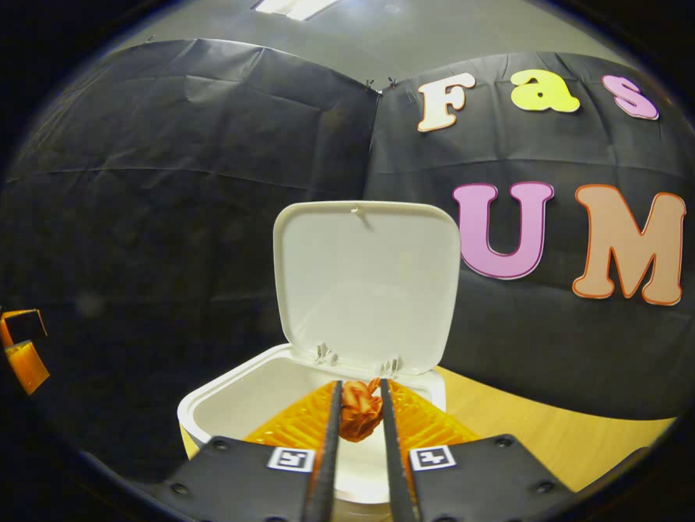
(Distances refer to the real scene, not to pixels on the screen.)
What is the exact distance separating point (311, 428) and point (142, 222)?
3.416 ft

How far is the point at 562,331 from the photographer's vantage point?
44.7 centimetres

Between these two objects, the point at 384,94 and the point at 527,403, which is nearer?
the point at 527,403

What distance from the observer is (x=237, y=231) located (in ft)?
3.174

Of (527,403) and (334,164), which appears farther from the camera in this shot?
(334,164)

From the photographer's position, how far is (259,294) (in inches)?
40.16

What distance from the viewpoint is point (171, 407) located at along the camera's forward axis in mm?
738

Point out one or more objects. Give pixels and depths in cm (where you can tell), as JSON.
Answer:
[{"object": "crumpled paper", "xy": [360, 410], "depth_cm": 11.2}, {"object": "white garbage bin", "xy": [253, 408]}]

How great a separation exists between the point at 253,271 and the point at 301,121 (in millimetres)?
796

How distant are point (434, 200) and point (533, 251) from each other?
13.75 inches

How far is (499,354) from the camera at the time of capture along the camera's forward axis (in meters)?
0.577

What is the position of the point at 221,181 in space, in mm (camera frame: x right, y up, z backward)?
(-501, 373, -901)

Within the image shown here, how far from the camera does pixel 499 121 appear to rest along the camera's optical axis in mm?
588

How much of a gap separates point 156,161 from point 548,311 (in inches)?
55.51

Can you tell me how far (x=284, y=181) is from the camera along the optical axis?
1.026m

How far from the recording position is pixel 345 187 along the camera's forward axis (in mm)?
940

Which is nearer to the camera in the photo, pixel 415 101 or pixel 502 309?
pixel 502 309

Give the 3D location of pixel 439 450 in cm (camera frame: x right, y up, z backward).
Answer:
(3.0, -6.9, -5.7)
